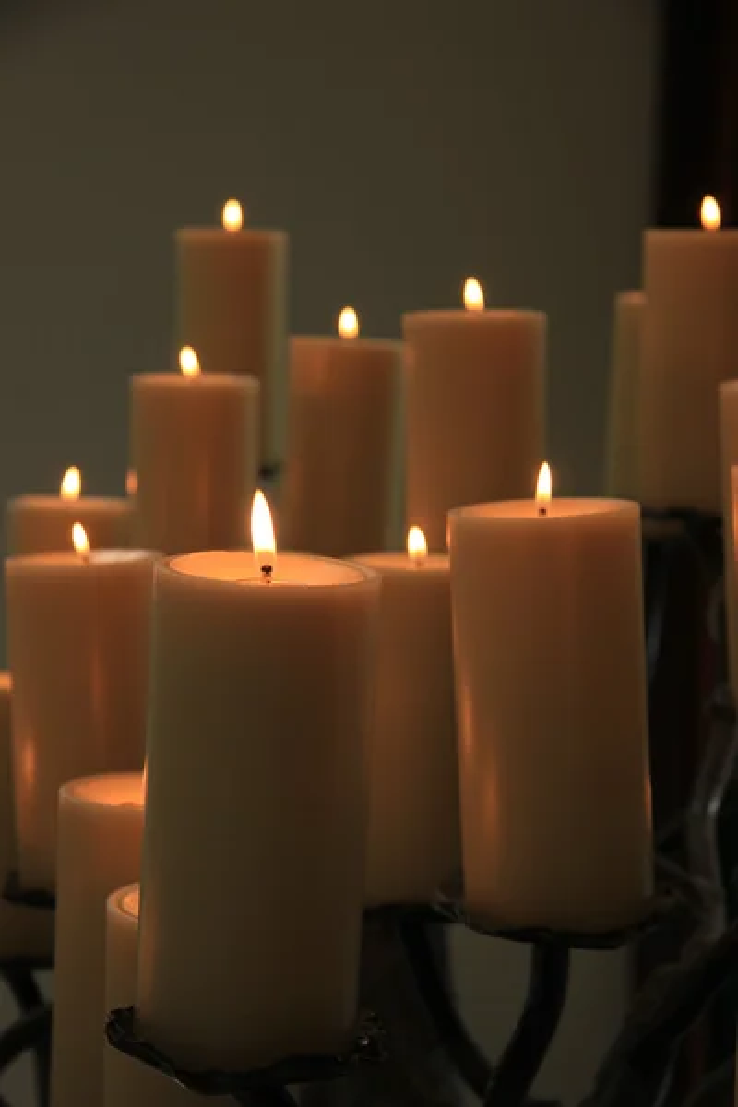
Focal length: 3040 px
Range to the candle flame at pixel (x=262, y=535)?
104.7 centimeters

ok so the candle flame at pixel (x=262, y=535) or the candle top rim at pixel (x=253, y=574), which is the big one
the candle top rim

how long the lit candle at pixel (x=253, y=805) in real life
18.1 centimeters

